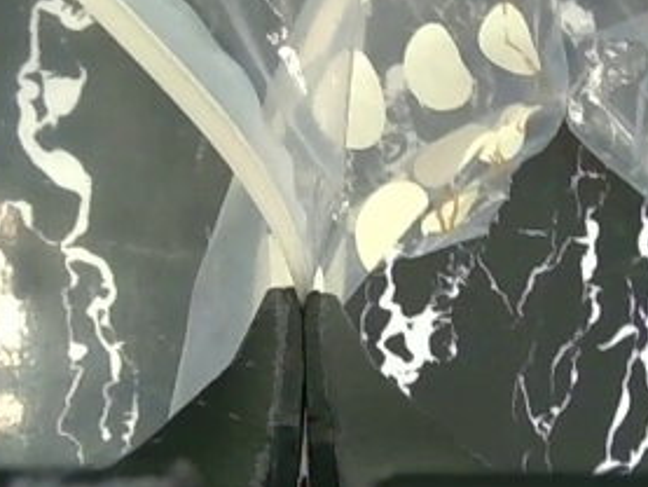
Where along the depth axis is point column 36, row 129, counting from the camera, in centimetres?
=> approximately 32.0 centimetres
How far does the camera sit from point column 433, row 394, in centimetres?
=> approximately 42.1 centimetres
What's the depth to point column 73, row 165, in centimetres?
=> approximately 32.7 centimetres
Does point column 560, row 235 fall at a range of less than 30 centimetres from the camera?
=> no
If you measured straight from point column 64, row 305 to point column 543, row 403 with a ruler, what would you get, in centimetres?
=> approximately 23.6 centimetres
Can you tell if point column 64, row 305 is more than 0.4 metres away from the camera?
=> no
